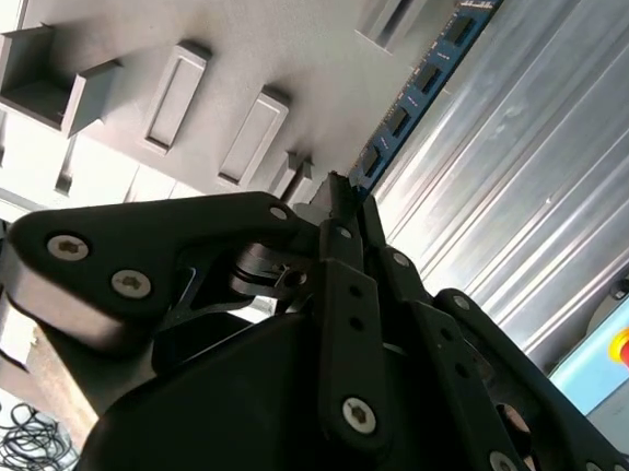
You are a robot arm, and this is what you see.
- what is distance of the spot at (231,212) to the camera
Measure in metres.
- About 0.108 metres.
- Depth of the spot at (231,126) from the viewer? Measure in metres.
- About 0.245 metres.
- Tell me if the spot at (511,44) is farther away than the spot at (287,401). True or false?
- True.
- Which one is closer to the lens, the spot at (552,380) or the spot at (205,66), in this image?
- The spot at (205,66).
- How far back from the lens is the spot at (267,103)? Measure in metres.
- About 0.229 metres.
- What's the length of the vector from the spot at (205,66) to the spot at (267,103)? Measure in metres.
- About 0.036 metres.
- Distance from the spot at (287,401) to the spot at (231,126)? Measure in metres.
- About 0.200 metres.
